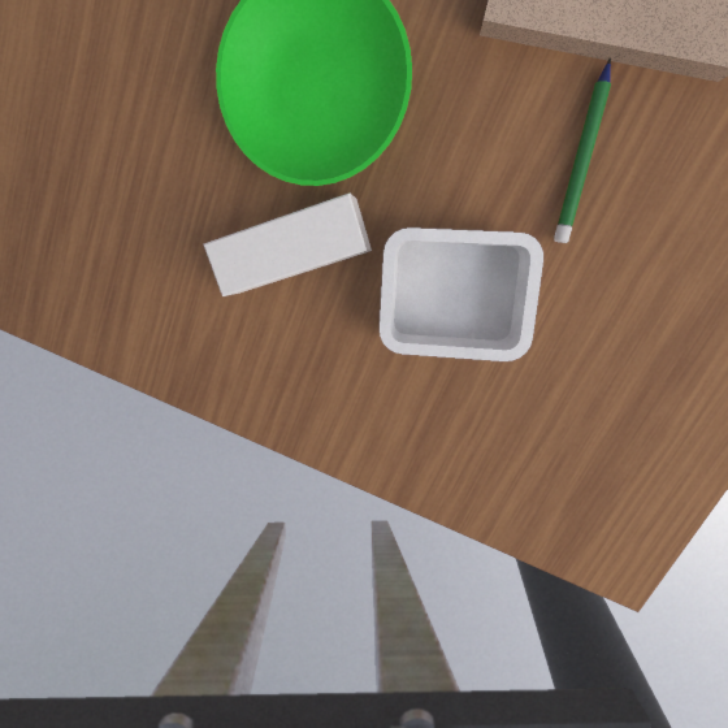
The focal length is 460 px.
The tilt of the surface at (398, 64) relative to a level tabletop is 51 degrees.
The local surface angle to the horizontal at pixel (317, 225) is 0 degrees.
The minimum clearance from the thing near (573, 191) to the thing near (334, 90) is 4.2 inches.
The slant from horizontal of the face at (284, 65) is 1 degree.
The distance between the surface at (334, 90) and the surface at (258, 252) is 4.4 inches.
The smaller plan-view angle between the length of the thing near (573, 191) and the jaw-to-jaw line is 80 degrees.
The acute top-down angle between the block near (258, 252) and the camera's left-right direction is 17 degrees.
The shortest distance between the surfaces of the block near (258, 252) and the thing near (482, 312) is 0.4 inches.
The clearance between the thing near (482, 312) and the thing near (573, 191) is 0.6 inches.
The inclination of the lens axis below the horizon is 75 degrees.
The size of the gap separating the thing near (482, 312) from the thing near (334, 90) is 1.7 inches.
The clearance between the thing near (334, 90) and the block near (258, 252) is 0.4 inches.
